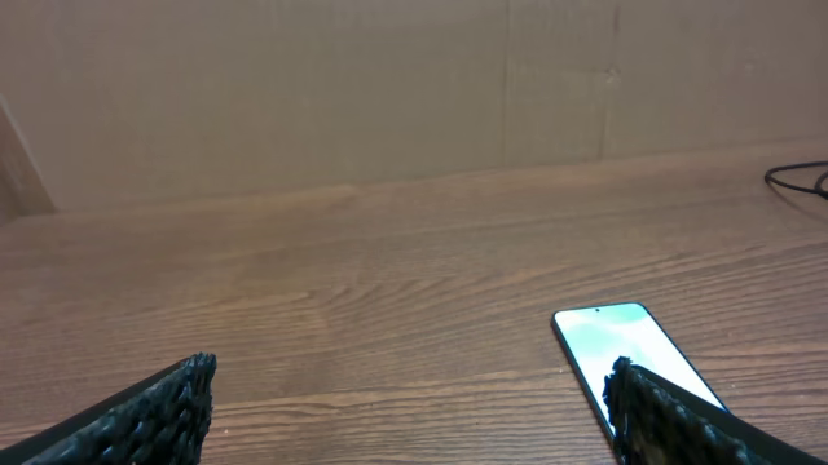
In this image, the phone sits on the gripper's right.
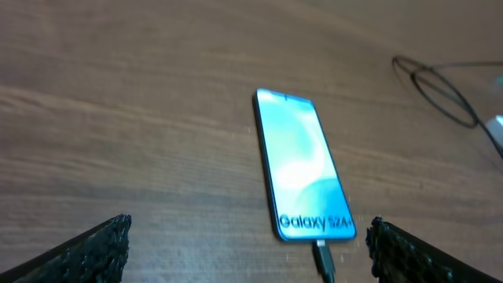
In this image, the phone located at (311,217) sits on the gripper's right.
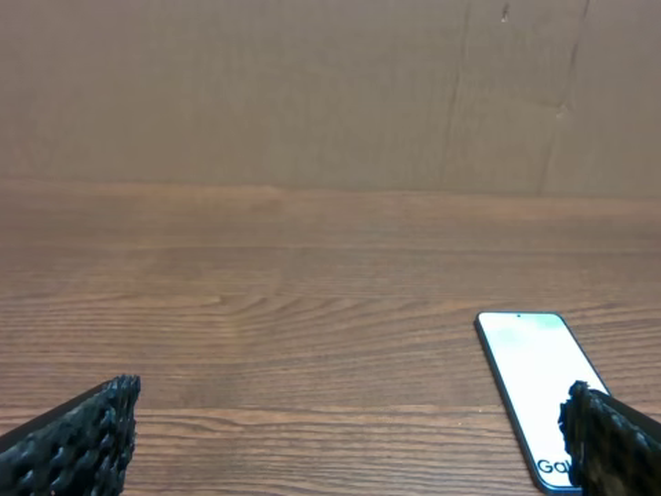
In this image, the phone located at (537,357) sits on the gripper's right.
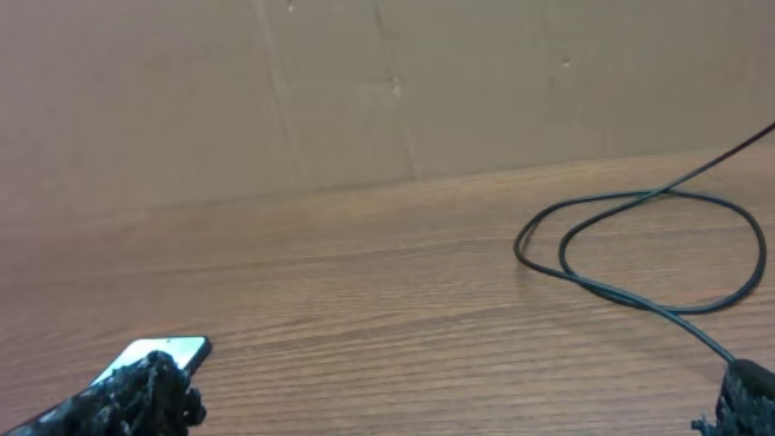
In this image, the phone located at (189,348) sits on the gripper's left.
